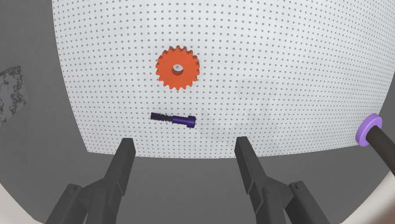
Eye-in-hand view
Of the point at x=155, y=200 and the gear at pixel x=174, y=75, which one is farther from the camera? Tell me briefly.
Probably the point at x=155, y=200.
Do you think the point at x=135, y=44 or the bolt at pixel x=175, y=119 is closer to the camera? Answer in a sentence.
Pretty sure it's the point at x=135, y=44.
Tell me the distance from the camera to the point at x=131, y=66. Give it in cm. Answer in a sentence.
The point at x=131, y=66 sits about 24.0 centimetres away.
